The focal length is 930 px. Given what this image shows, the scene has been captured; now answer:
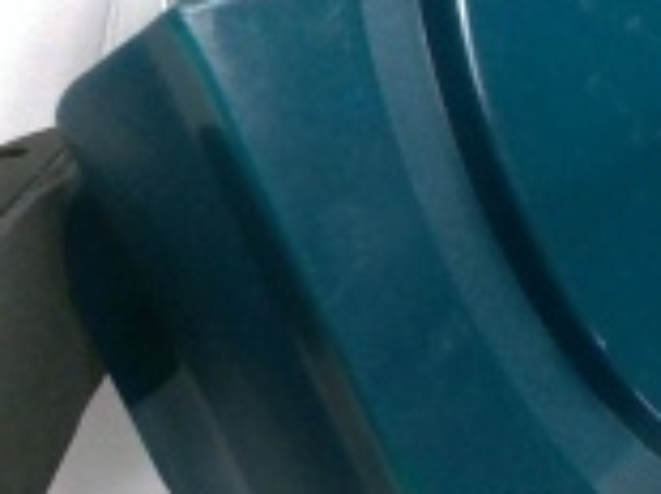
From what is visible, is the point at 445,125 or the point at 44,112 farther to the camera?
the point at 44,112

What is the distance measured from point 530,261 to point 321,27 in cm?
2.5

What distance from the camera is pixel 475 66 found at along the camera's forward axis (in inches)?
2.90

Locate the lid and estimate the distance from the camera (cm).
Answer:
(607, 125), 8.2 cm

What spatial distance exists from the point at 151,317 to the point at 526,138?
0.04m

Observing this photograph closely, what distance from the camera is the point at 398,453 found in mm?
62

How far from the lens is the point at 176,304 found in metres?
0.07

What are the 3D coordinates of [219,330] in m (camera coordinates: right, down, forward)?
(-0.008, 0.006, 0.068)

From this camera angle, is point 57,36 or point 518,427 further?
point 57,36

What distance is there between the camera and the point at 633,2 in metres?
0.09

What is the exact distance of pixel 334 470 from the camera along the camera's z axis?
0.07 meters

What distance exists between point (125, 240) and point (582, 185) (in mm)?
38

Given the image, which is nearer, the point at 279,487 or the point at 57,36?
the point at 279,487

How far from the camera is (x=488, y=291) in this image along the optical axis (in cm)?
7.3

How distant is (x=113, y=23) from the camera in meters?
0.13

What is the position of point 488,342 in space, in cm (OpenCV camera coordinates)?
(1.2, 0.7, 7.1)

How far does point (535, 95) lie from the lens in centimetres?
7.7

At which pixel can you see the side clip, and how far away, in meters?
(223, 338), 0.068 meters

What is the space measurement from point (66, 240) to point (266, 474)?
0.03 m
